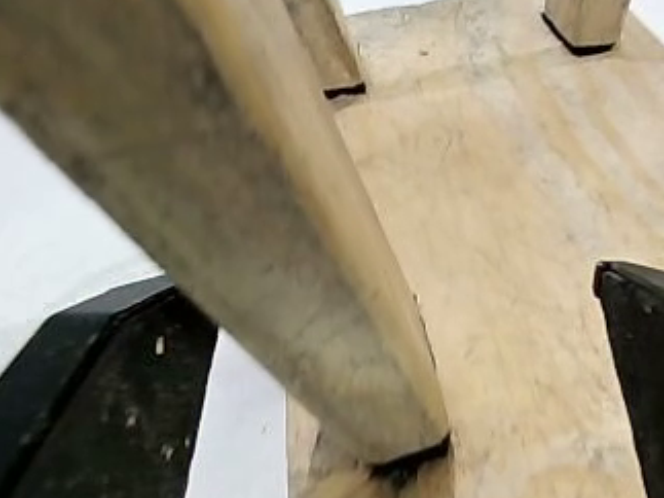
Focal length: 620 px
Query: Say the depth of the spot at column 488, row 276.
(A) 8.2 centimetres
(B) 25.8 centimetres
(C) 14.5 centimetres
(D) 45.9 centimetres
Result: C
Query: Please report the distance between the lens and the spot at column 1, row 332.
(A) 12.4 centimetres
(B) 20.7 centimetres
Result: B
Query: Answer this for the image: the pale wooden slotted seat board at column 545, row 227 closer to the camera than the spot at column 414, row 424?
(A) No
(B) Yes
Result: A
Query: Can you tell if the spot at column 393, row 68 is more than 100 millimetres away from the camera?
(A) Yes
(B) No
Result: A
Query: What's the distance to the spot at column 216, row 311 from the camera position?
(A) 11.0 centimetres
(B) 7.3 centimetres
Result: B
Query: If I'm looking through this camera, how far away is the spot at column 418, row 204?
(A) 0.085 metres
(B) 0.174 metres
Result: B
